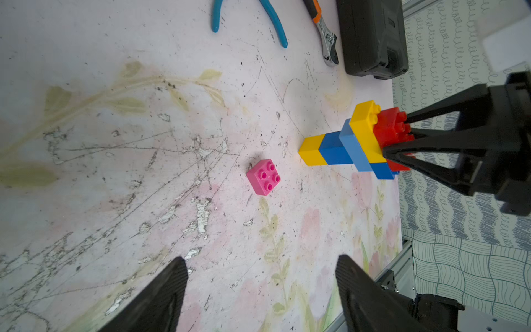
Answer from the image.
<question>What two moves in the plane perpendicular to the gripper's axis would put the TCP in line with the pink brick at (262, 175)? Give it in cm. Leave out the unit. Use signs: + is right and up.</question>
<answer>(0.1, -2.8)</answer>
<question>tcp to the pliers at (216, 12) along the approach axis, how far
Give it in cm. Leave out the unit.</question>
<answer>19.7</answer>
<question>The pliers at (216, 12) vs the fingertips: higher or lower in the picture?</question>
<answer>higher</answer>
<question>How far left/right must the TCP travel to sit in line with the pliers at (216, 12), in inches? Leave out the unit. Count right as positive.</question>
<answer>-2.0</answer>
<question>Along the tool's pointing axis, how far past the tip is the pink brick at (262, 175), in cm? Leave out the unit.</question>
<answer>13.1</answer>
